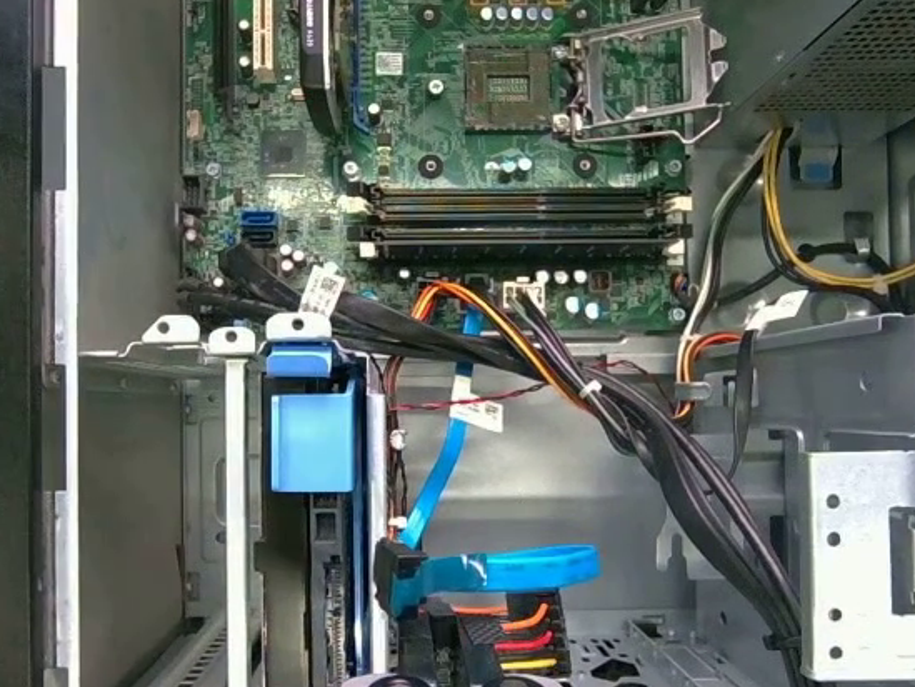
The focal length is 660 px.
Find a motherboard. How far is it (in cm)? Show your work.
Position in the image: (382, 129)
Endpoints: (184, 158), (685, 158)
Size in pixels = 685 - 184 = 501 px
Actual size ~ 24.3 cm
Depth = focal length * actual size / size in pixels = 660 * 24.3 / 501 = 32.0 cm
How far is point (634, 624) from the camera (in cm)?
32.1
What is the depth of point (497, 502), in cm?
33.4
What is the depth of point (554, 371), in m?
0.26
